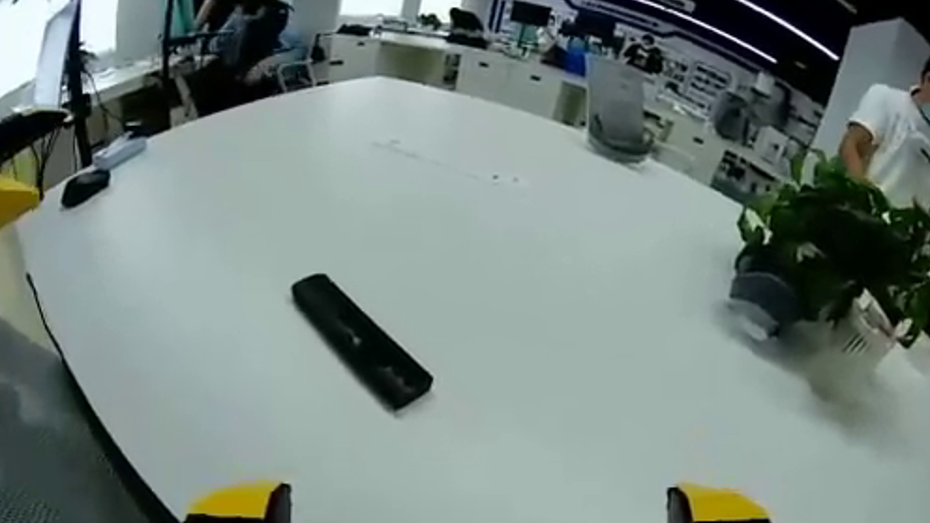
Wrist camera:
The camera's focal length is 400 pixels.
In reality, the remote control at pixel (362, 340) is 4.0 cm wide.
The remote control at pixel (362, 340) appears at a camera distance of 29.4 cm.
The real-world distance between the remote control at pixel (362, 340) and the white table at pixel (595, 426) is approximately 19.3 cm.
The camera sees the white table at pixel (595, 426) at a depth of 29.3 cm.
